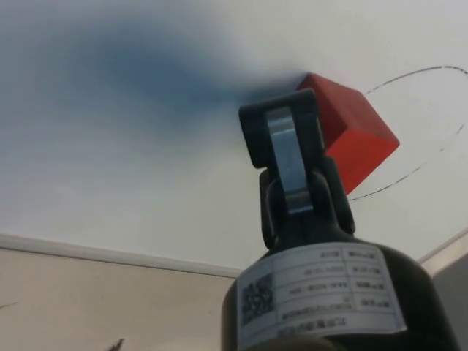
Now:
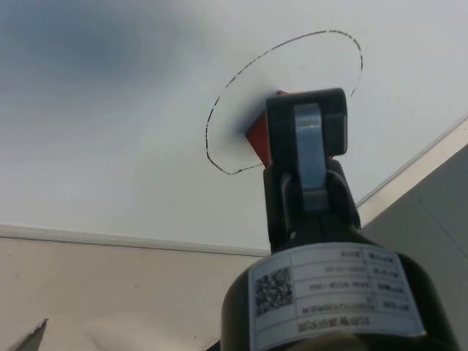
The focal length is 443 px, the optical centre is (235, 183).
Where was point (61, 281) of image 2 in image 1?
[142, 303]
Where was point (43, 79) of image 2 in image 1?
[155, 111]
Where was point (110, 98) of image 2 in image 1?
[214, 130]
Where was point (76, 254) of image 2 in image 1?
[159, 279]
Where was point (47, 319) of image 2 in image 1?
[123, 339]
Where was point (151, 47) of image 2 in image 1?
[260, 81]
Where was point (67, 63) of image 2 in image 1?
[179, 96]
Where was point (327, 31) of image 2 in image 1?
[443, 67]
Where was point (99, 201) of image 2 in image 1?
[188, 229]
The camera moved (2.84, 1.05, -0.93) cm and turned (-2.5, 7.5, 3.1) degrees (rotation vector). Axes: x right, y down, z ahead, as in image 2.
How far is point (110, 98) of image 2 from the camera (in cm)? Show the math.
Same point in image 1: (214, 130)
Lens distortion: small
Corrected for the turn = (214, 130) rotated by (2.5, -7.5, -3.1) degrees = (151, 112)
Disparity in x = 151 - 110 = 41 px
Pixels from centre = 151 - 235 = -84 px
Depth = (focal length * move right - pixels from centre * move ahead) / disparity = (443 * 2.84 - (-84) * (-0.93)) / 41 = (1258.12 - 78.12) / 41 = 1180 / 41 = 28.8 cm
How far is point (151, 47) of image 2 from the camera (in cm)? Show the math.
Same point in image 1: (260, 81)
Lens distortion: small
Corrected for the turn = (260, 81) rotated by (2.5, -7.5, -3.1) degrees = (196, 61)
Disparity in x = 196 - 151 = 45 px
Pixels from centre = 196 - 235 = -39 px
Depth = (focal length * move right - pixels from centre * move ahead) / disparity = (443 * 2.84 - (-39) * (-0.93)) / 45 = (1258.12 - 36.27) / 45 = 1221.85 / 45 = 27.2 cm
